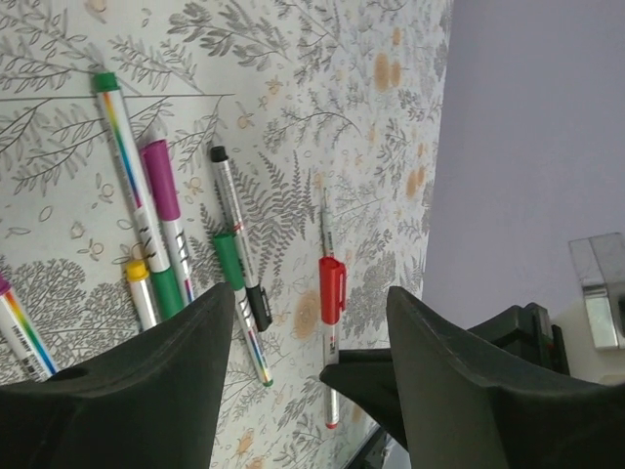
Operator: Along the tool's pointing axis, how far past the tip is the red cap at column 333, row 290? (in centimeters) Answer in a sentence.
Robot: The approach depth from the fingertips to the red cap at column 333, row 290 is about 4.4 cm.
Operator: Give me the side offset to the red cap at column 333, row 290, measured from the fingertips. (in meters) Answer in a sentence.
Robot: The lateral shift required before the jaws line up with the red cap at column 333, row 290 is 0.010 m to the right.
